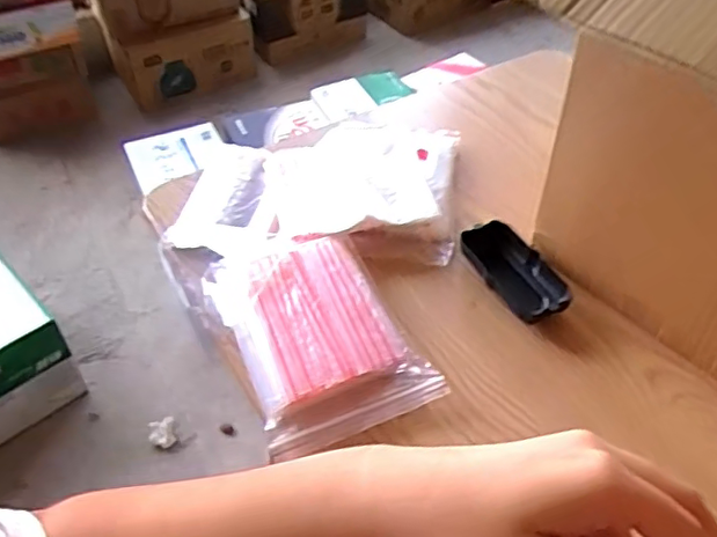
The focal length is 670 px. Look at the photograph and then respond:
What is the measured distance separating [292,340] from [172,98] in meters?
1.956

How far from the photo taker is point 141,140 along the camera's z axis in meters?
1.573

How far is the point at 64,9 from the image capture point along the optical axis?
2.042 metres

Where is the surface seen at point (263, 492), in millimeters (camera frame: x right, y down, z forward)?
(-43, 101, 299)

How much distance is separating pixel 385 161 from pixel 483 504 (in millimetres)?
529

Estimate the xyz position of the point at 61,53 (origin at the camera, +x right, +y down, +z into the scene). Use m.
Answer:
(-0.965, -0.700, 2.169)

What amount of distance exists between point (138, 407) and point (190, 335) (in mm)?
189

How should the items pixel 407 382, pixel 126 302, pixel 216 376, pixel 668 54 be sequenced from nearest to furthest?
pixel 668 54 < pixel 407 382 < pixel 216 376 < pixel 126 302

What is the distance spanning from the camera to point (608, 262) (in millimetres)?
562

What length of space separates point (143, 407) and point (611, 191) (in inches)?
44.80

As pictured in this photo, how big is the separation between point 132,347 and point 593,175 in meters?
1.243

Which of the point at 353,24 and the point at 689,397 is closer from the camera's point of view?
the point at 689,397

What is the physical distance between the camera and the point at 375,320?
545 millimetres

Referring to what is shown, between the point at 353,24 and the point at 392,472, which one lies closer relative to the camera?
the point at 392,472

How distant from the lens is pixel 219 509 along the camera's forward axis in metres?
0.308

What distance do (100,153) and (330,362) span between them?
5.879 ft

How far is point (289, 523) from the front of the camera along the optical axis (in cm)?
28.0

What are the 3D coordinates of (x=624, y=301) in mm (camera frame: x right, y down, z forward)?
(225, 28, 562)

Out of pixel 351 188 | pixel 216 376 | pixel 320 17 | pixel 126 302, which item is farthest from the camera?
pixel 320 17

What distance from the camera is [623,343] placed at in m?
0.551

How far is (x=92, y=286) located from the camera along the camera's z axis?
5.451 feet

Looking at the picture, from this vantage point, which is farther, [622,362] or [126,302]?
[126,302]

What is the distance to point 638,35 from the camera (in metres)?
0.346
